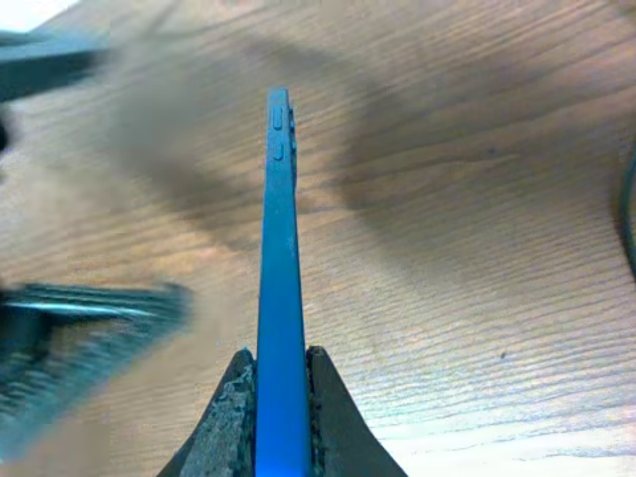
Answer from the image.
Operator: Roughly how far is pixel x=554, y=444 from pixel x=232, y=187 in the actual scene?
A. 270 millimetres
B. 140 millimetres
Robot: A.
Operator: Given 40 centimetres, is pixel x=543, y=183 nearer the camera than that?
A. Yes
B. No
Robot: A.
